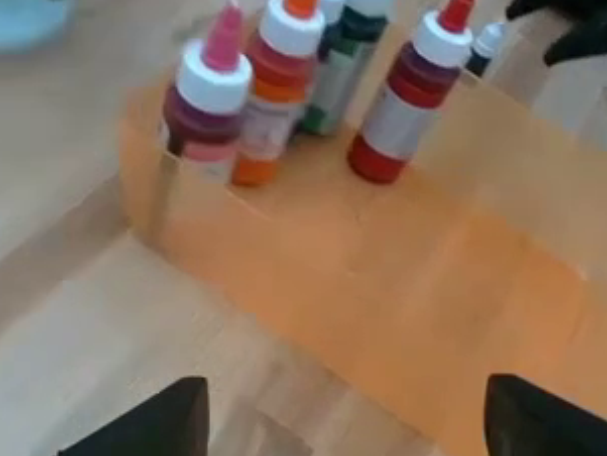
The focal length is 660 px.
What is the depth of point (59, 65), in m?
0.36
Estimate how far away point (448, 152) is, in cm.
39.5
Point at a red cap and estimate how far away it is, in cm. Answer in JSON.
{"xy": [452, 19], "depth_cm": 31.3}
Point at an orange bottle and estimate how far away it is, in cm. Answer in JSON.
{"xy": [291, 29], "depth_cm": 28.0}
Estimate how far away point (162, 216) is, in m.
0.29
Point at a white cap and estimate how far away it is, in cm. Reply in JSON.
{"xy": [214, 89], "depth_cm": 24.4}
